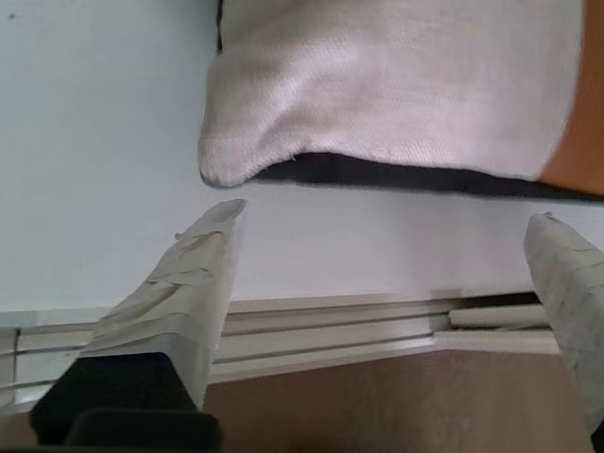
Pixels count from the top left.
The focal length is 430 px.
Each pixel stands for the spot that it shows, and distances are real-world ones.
**Question:** Find the distance between pixel column 574, row 22 and pixel column 554, row 434.
**Answer:** About 114.7 cm

**Question:** Find the distance between pixel column 554, row 111 and pixel column 511, row 364.
**Answer:** About 91.2 cm

**Question:** Find the distance between pixel column 22, row 387 and pixel column 0, row 236.
**Answer:** About 44.9 cm

**Question:** What's the camera's distance to pixel column 574, row 22?
**Answer:** About 25.6 cm

**Question:** By how much does the camera's distance to pixel column 554, row 434 exceed its distance to pixel column 554, row 111?
**Answer:** About 77.6 cm

**Question:** What's the camera's distance to pixel column 22, row 387?
**Answer:** About 56.5 cm

**Question:** Please tell me the depth of pixel column 511, row 364 as seen from the camera.
**Answer:** About 99.3 cm

